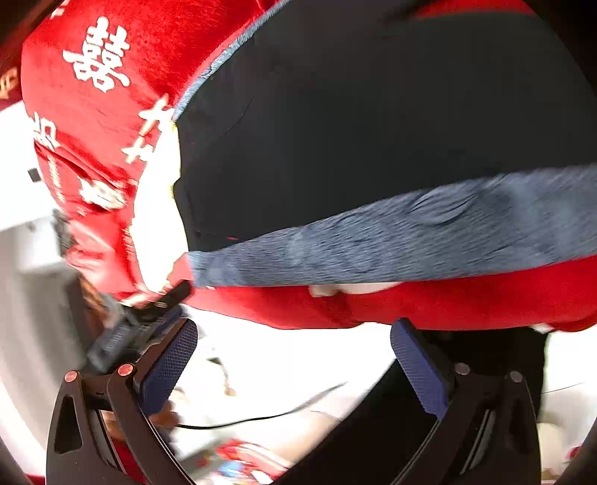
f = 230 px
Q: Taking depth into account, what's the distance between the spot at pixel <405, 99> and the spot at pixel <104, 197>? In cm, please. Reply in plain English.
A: It comes to 112.1 cm.
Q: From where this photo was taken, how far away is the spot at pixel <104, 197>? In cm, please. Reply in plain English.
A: The spot at pixel <104, 197> sits about 73.1 cm away.
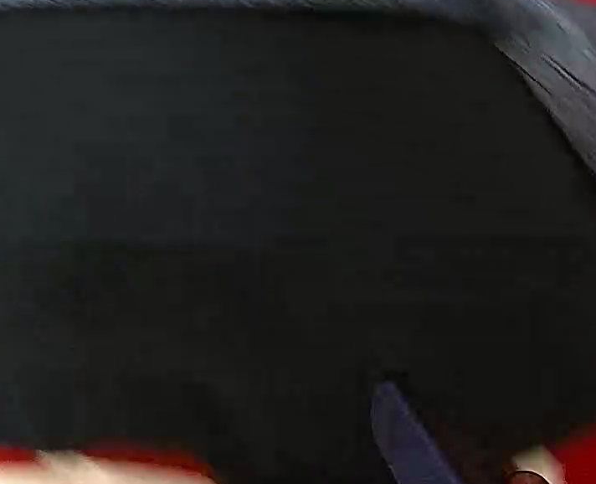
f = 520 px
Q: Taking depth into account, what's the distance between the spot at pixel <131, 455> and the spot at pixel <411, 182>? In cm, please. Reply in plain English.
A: It comes to 14.6 cm.
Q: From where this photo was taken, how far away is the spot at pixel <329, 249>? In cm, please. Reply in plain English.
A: The spot at pixel <329, 249> sits about 19.0 cm away.
